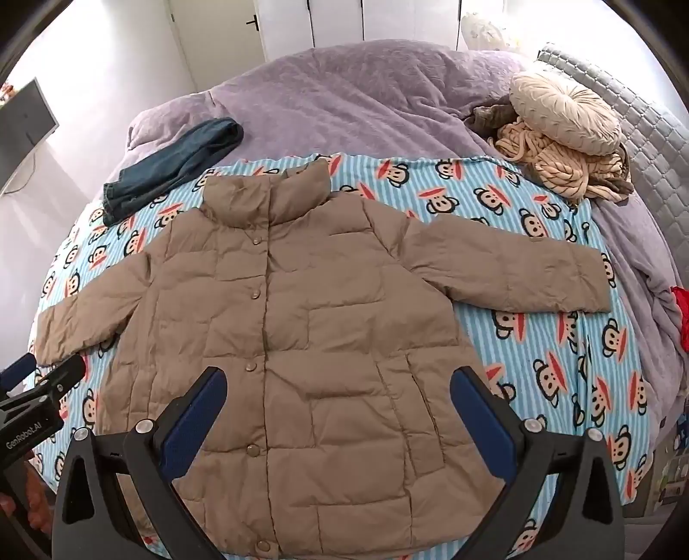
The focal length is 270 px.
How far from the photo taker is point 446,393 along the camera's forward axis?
0.284 metres

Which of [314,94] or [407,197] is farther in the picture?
[314,94]

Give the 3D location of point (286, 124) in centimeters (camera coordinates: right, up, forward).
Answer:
(-15.2, 50.5, 67.1)

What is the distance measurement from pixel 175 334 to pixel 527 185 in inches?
30.98

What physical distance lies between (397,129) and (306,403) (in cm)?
71.4

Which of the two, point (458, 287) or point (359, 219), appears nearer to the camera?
point (458, 287)

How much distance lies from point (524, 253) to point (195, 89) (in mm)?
3394

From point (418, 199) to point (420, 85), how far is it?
523 mm

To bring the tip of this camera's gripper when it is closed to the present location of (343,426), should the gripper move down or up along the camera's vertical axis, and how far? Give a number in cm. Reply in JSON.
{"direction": "down", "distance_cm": 11.3}

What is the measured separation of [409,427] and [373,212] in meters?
0.339

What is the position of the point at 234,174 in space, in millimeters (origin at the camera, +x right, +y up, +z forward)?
(-238, 277, 545)

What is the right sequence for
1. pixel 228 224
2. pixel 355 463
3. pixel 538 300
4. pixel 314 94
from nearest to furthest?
pixel 355 463 < pixel 538 300 < pixel 228 224 < pixel 314 94

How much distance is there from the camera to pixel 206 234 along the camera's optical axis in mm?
422

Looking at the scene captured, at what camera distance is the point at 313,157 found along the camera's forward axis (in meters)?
0.565

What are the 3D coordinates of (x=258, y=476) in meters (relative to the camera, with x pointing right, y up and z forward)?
(-0.089, -0.207, 0.238)

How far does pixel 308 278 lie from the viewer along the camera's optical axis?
385 millimetres

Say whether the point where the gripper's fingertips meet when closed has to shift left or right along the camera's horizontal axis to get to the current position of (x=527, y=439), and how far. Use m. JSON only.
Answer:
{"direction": "right", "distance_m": 0.059}

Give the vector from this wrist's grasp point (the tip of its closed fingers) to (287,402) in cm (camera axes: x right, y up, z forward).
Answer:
(-5.9, -9.3, 16.1)

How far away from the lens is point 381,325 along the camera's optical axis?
331 mm

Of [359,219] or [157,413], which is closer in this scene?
[157,413]

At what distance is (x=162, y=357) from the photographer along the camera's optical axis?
321mm

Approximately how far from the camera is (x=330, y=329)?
33.9 cm

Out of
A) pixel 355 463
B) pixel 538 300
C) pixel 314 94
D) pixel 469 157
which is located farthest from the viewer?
pixel 314 94

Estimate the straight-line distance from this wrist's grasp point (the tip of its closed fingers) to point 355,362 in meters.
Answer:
0.192

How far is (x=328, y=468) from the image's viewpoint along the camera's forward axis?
0.245 meters

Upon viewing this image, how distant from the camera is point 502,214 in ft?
1.475

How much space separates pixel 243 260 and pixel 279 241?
0.221ft
